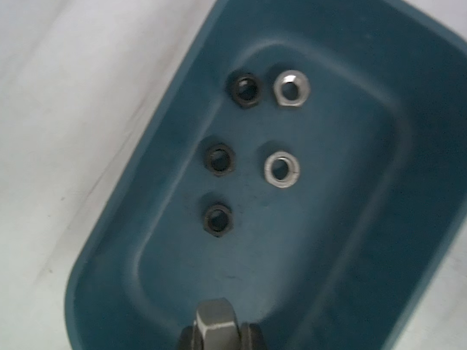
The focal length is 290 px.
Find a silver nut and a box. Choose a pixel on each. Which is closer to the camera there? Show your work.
Silver nut: pixel (217, 349), depth: about 7.7 cm
Box: pixel (458, 115), depth: about 16.3 cm
Comparison: 7.7 < 16.3
Closer: silver nut
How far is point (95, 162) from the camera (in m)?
0.22
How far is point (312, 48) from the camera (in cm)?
20.2
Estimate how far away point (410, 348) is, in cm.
21.1
